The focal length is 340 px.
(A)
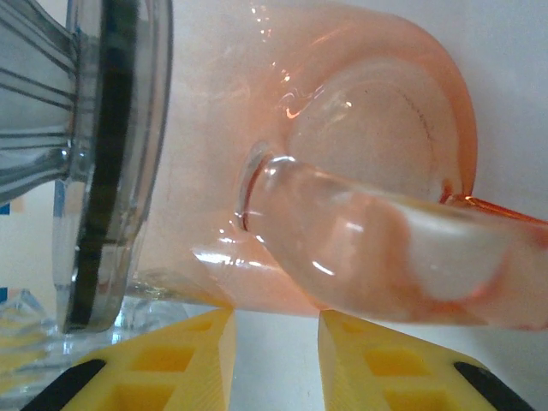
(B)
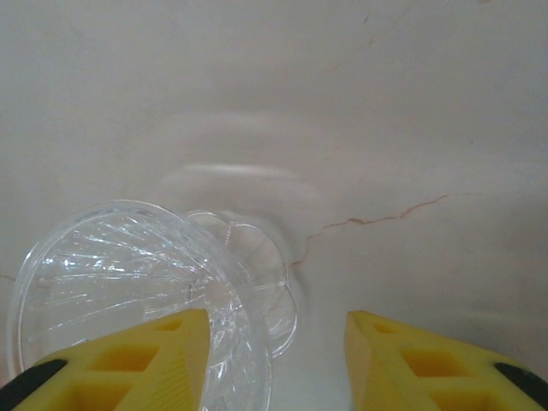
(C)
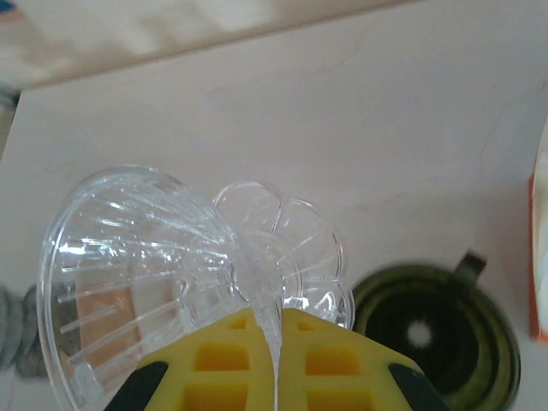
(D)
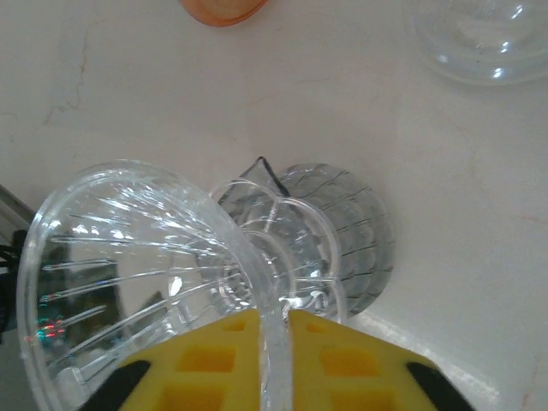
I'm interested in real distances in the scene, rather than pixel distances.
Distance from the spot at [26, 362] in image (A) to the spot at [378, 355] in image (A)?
19.6 centimetres
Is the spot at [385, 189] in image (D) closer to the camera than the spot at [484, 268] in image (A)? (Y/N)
N
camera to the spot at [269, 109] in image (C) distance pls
39.9 centimetres
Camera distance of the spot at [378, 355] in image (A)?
7.1 centimetres
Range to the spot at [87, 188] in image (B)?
21.7 centimetres
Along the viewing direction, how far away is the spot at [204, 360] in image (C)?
6.9 centimetres
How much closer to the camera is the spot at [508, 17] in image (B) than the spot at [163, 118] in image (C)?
31.3 centimetres
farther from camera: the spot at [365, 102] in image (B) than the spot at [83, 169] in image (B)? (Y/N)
N
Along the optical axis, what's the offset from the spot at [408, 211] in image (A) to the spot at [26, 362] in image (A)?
7.5 centimetres
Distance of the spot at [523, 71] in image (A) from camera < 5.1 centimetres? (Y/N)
N
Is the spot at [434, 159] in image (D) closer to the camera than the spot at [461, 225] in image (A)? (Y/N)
N
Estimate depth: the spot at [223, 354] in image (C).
7.1 centimetres
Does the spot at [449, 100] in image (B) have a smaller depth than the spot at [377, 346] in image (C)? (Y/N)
N
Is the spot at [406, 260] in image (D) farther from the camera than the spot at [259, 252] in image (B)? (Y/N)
Y
